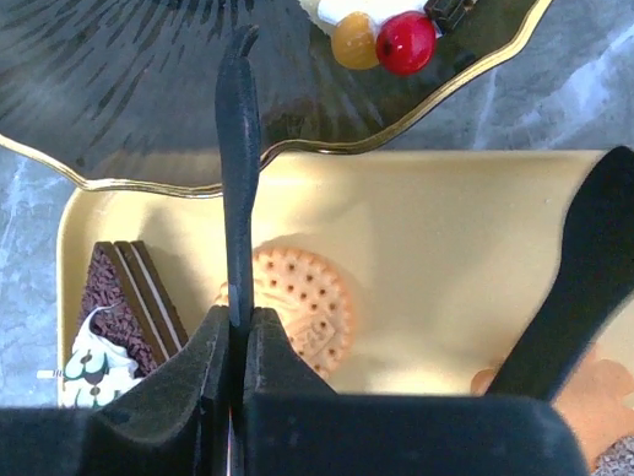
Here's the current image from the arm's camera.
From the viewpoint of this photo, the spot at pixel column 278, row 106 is 0.161 m away.
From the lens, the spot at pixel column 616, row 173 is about 0.137 m away.
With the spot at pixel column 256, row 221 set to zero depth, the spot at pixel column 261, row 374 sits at -0.096 m.
